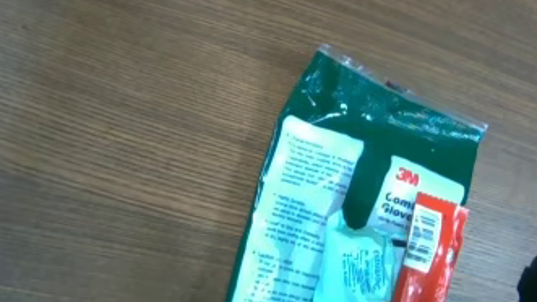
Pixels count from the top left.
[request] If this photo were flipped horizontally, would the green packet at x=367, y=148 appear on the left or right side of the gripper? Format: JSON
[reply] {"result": "left"}
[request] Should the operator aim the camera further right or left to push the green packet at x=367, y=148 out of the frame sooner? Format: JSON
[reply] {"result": "left"}
